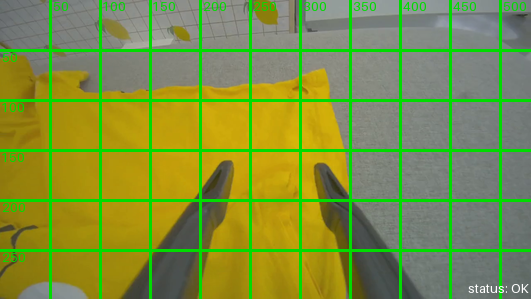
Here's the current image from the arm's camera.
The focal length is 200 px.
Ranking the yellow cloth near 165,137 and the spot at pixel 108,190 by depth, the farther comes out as the yellow cloth near 165,137.
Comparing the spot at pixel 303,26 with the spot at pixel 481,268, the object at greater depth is the spot at pixel 303,26.
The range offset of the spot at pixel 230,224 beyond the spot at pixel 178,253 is 7.2 cm.
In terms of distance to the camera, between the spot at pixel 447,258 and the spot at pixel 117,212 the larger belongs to the spot at pixel 117,212.
